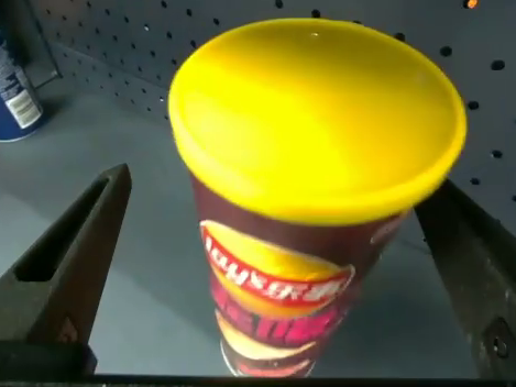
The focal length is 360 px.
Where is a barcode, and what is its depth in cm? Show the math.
Pixel: (24, 108)
Opposite edges: (15, 96), (33, 122)
Size in the image = √((33 - 15)² + (122 - 96)²) = 32 px
Real size ≈ 3.0 cm
Depth = focal length × real size / size in the image = 360 × 3.0 / 32 = 33.8 cm
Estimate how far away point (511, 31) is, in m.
0.176
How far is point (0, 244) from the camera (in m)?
0.298
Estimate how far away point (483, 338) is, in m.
0.085
